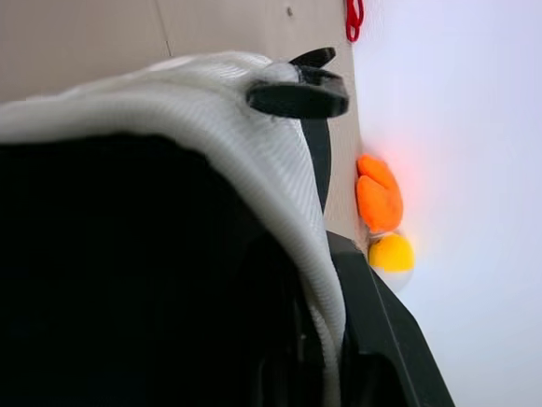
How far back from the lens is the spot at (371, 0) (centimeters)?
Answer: 42.7 cm
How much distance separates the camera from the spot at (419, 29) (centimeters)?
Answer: 42.6 cm
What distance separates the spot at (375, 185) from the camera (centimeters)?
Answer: 45.3 cm
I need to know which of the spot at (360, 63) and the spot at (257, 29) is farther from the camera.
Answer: The spot at (360, 63)
